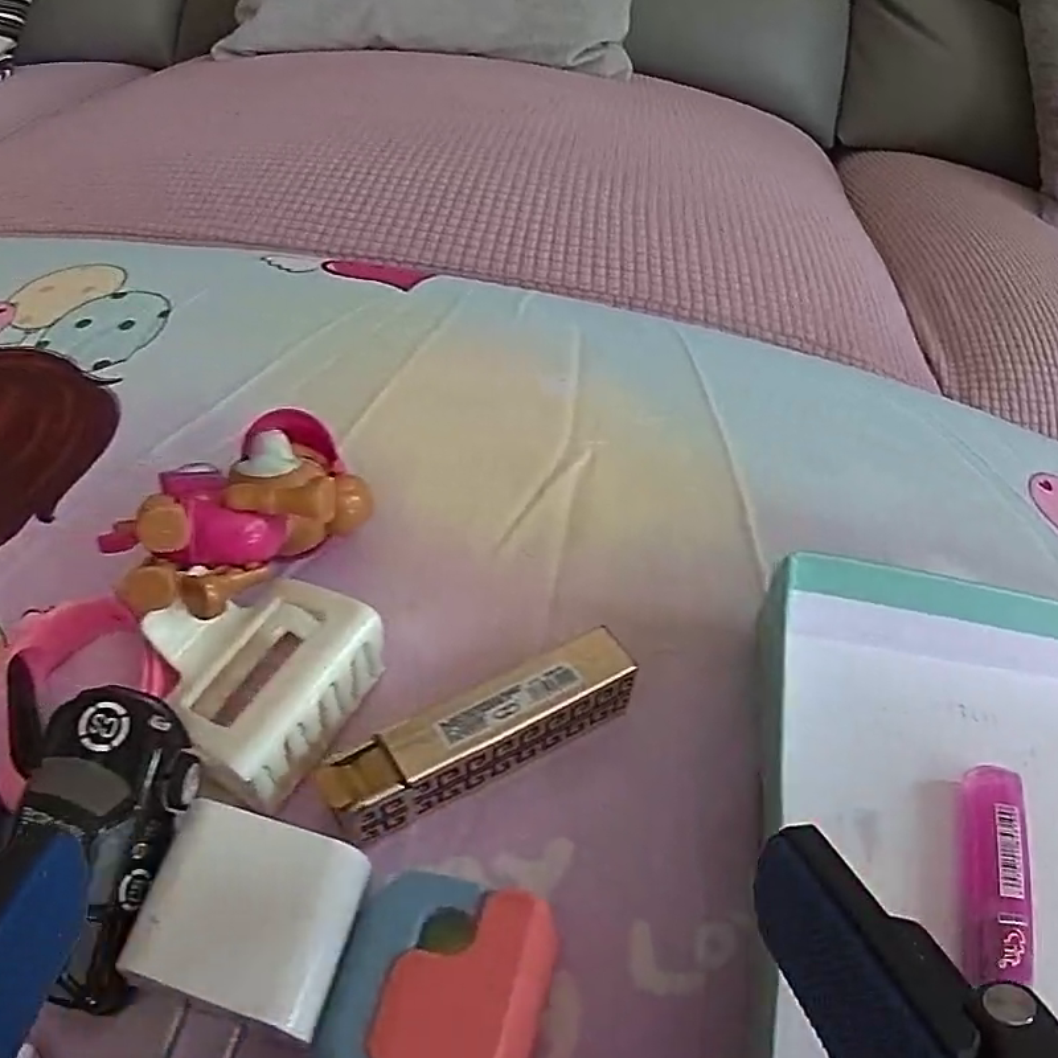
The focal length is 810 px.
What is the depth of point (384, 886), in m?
0.165
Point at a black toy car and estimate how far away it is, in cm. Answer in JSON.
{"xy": [117, 792], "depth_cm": 15.8}
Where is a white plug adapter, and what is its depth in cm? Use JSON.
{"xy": [249, 918], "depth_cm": 15.1}
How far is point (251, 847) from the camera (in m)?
0.161
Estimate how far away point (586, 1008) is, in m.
0.160
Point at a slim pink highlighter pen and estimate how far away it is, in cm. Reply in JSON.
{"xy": [996, 872], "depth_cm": 15.7}
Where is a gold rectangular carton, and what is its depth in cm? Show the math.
Location: (487, 733)
Edge pixels: (331, 809), (631, 658)
Size in the image = √((631 - 331)² + (809 - 658)²) = 336 px
True size ≈ 8.1 cm
Distance from the camera = focal length × true size / size in the image = 810 × 8.1 / 336 = 19.5 cm
